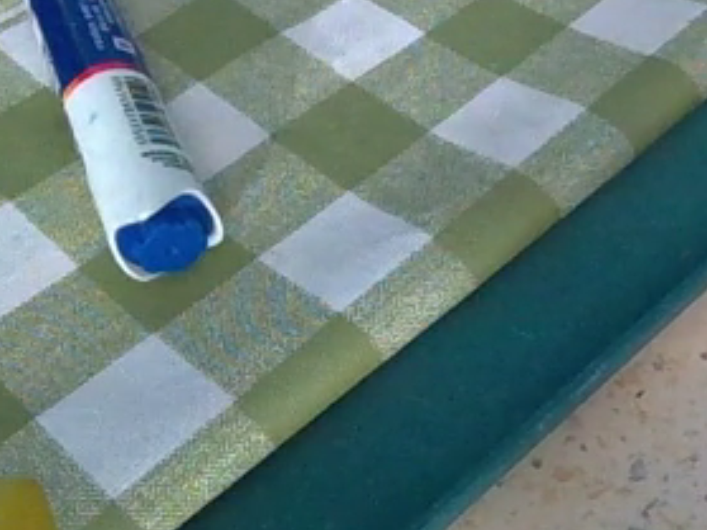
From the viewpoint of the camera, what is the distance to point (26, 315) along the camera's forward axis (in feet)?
0.648

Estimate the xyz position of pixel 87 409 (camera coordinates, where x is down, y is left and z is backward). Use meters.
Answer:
(0.024, 0.045, -0.183)

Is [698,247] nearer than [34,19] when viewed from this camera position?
Yes

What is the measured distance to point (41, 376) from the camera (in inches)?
7.43

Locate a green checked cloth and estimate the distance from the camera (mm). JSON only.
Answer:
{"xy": [477, 3], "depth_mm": 243}

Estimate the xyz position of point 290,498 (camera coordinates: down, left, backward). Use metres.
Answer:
(0.039, 0.010, -0.174)

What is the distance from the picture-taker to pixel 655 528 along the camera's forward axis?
6.57 inches

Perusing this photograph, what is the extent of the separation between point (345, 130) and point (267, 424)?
0.237 feet

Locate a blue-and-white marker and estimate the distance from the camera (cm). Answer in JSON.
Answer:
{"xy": [102, 64], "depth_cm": 21.5}

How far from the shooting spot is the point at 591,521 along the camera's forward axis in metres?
0.169

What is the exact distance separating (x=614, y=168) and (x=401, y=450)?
0.246 feet

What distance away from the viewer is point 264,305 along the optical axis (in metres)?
0.192

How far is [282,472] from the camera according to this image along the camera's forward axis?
0.177 metres

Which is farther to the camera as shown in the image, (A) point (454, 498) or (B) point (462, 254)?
(B) point (462, 254)

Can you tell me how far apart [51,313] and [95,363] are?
0.051ft

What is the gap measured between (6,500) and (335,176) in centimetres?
12.5

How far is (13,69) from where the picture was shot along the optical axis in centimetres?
24.1

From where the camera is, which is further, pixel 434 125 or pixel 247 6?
pixel 247 6

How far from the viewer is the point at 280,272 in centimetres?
19.6
